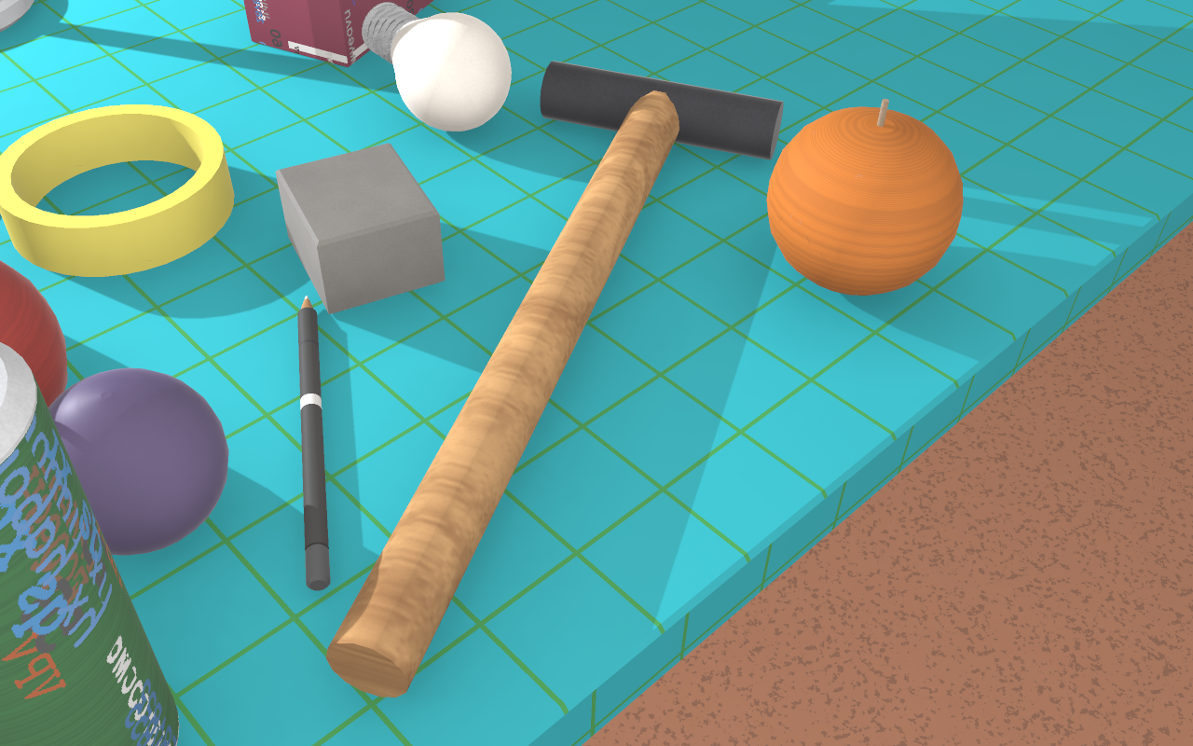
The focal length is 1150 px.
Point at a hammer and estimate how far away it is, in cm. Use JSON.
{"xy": [531, 355], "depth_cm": 39.5}
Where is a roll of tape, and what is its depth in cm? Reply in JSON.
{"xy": [121, 232], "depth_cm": 44.8}
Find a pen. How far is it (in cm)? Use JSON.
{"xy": [312, 452], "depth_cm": 38.4}
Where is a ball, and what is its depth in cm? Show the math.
Location: (143, 455)
Opposite edges: (114, 369), (186, 534)
Size in pixels = sqrt((186 - 114)**2 + (534 - 369)**2) = 180 px
True size ~ 5.3 cm
Distance from the camera = focal length * true size / size in pixels = 1150 * 5.3 / 180 = 33.9 cm
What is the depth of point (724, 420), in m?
0.410
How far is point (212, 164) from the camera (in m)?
0.476
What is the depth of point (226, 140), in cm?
53.3
